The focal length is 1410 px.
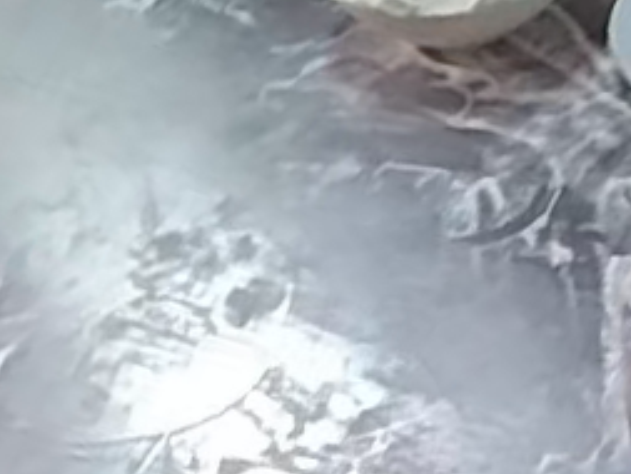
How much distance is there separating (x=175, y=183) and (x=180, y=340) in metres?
0.137

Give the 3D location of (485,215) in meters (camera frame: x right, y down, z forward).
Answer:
(0.089, -0.011, 0.738)

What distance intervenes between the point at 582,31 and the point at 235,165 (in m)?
0.225

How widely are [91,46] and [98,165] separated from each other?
164mm

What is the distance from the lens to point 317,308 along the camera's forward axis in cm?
71.4

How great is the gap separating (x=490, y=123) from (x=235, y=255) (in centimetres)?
16.4

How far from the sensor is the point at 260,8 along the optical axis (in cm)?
96.8

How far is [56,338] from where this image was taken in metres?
0.744

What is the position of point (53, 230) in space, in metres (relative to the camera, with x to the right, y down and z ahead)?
(-0.148, -0.003, 0.817)

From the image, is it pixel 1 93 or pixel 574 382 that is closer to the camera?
pixel 574 382

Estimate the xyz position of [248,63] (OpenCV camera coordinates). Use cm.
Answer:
(-4.3, -11.1, 91.9)

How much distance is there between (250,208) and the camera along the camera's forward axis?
0.790 meters

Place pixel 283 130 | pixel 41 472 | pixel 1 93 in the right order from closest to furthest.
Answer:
pixel 41 472 → pixel 283 130 → pixel 1 93

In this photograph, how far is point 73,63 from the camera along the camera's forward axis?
973 mm

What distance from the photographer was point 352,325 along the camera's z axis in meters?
0.701

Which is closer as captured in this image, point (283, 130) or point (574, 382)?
point (574, 382)

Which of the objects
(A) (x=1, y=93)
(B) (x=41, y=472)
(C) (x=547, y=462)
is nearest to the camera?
(C) (x=547, y=462)

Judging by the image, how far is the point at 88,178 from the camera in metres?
0.845

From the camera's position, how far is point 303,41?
0.903 metres

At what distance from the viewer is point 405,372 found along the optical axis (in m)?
0.663

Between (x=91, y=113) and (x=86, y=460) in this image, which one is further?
(x=91, y=113)

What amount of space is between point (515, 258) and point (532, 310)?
1.66 inches

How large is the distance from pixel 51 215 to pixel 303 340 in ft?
0.667
